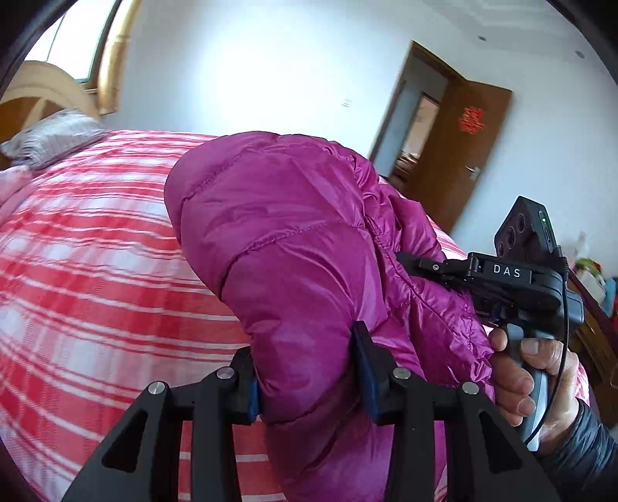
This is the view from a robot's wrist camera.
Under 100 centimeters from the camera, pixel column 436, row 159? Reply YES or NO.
NO.
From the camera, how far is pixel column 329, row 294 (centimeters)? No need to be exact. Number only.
11
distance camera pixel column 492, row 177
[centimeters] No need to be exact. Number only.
172
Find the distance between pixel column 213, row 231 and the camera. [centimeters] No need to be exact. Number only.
12
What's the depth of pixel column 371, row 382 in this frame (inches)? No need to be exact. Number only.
3
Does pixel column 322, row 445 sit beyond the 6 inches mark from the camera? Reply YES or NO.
NO.
